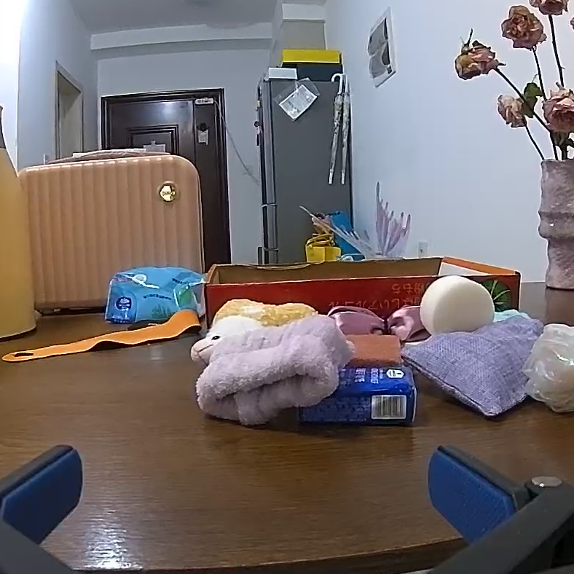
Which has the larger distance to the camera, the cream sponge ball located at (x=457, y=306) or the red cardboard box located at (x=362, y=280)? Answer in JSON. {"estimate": "red cardboard box"}
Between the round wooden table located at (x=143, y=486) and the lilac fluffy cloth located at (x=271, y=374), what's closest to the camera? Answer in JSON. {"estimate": "round wooden table"}
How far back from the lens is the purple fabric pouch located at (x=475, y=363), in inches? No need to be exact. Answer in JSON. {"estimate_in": 14}
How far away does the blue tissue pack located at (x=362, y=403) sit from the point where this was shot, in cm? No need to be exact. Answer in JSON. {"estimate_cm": 33}
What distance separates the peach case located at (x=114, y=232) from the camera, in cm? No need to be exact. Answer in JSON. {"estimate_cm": 80}
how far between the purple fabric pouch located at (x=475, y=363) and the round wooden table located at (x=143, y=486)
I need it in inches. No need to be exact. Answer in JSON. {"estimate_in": 9}
